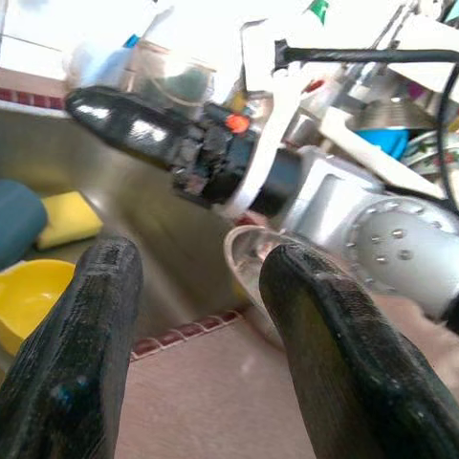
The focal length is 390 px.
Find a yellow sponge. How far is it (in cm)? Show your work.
Position in the image: (70, 216)
Endpoints: (59, 194), (71, 242)
Apparent span = sqrt((71 - 59)**2 + (242 - 194)**2) = 49 px
True span ~ 6.8 cm
Depth = focal length * true span / apparent span = 390 * 6.8 / 49 = 54.1 cm
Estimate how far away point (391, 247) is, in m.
0.207
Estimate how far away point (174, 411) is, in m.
0.195
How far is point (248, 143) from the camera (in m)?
0.213
